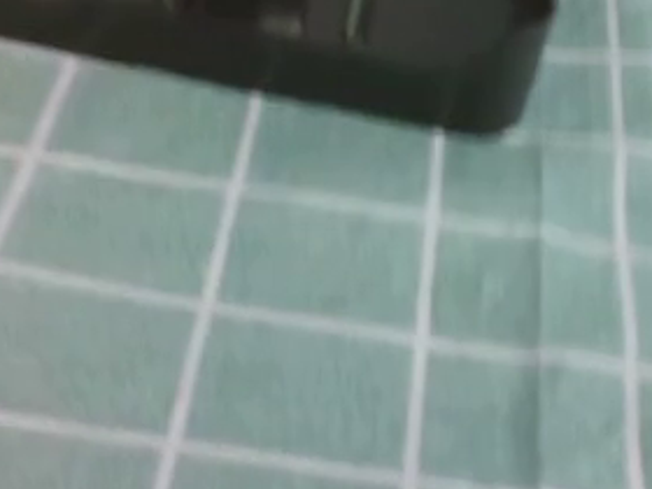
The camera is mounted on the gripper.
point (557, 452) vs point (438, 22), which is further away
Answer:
Point (438, 22).
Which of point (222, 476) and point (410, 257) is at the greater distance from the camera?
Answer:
Point (410, 257).
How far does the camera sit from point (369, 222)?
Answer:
Approx. 340mm.
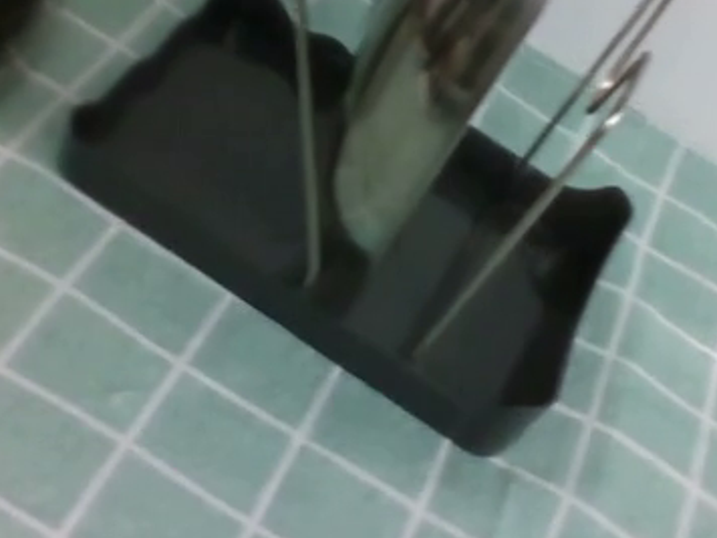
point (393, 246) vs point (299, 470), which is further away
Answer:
Point (393, 246).
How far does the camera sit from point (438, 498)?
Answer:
Approx. 431mm.
